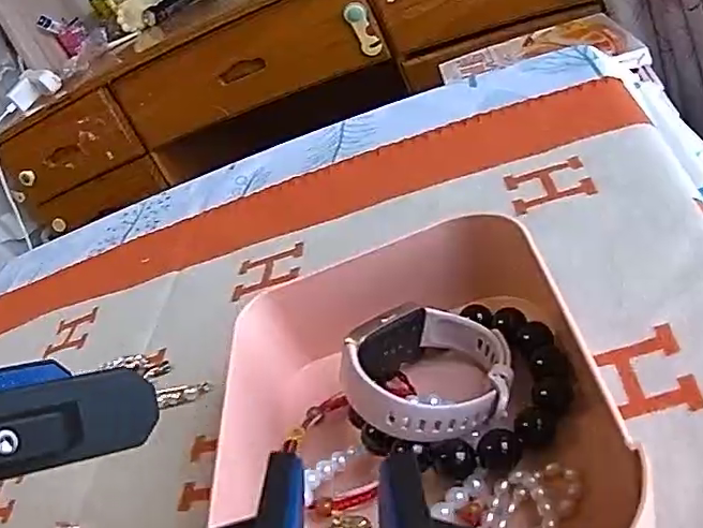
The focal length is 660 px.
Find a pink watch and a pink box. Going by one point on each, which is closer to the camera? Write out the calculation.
Pink watch: at (375, 352), depth ≈ 24.5 cm
Pink box: at (464, 260), depth ≈ 28.1 cm
Compare the depths: 24.5 < 28.1
Closer: pink watch
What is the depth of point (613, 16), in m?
0.864
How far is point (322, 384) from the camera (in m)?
0.296
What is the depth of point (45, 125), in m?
1.156
